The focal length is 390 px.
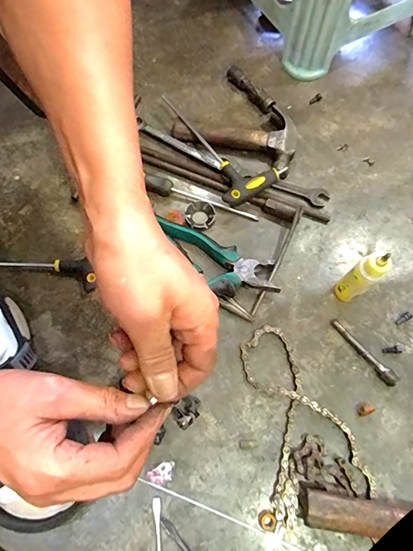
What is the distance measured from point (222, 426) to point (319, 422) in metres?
0.108

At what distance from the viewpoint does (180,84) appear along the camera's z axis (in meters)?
0.612

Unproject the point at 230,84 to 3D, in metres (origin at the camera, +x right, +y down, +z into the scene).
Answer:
(0.038, -0.299, 0.610)

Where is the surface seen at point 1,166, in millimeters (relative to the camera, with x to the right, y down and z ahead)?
(-291, -155, 554)

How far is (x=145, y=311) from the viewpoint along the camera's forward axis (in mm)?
234

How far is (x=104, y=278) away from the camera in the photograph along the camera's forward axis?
24.2cm

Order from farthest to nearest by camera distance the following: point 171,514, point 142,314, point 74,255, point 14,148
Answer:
point 14,148 → point 74,255 → point 171,514 → point 142,314

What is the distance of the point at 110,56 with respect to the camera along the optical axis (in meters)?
0.255

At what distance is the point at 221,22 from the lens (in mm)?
668

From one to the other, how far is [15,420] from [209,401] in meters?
0.251

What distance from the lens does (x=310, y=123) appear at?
1.952ft

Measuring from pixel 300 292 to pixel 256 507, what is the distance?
246 mm

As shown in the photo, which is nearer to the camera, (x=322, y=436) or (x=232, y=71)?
(x=322, y=436)

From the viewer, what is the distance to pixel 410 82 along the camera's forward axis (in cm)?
61.9

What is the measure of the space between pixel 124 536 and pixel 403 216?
51.2 centimetres

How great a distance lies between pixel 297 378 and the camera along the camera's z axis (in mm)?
448

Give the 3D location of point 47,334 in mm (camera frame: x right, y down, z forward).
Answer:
(-191, 70, 469)

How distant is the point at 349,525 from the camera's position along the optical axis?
1.221 feet

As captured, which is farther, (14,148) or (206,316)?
(14,148)

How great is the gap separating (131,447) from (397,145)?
55.8 cm

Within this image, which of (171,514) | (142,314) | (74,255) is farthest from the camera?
(74,255)

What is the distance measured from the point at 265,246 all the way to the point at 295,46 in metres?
0.322

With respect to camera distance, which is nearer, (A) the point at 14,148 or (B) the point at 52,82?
(B) the point at 52,82
